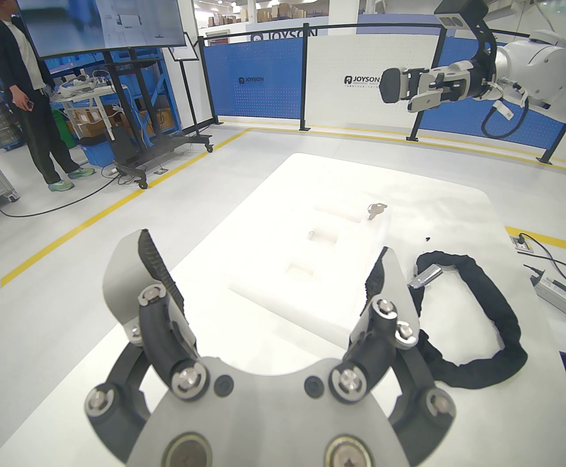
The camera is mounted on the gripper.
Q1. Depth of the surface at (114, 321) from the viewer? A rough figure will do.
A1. 3 ft.

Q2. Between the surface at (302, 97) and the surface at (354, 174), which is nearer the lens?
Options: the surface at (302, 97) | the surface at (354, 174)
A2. the surface at (354, 174)

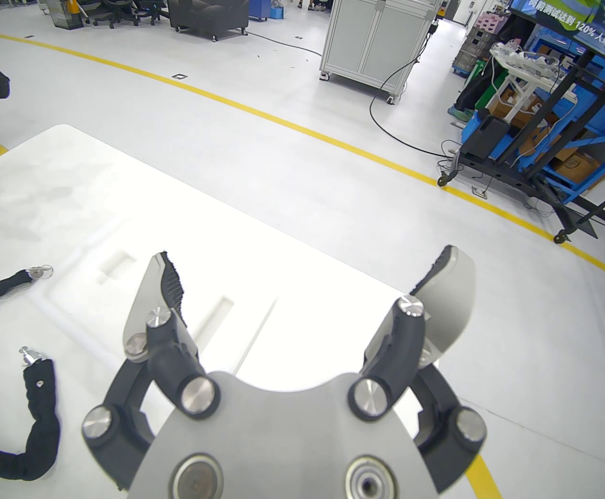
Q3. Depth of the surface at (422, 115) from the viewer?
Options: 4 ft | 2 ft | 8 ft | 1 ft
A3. 8 ft

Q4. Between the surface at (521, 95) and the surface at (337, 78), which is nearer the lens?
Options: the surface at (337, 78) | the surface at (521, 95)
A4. the surface at (521, 95)

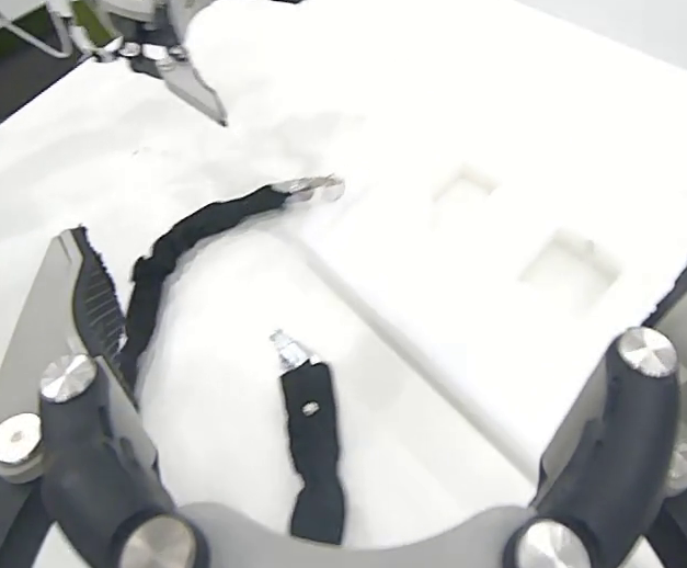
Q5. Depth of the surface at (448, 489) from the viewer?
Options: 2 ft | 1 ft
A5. 1 ft

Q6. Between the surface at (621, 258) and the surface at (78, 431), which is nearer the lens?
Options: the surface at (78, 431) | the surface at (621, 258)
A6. the surface at (78, 431)

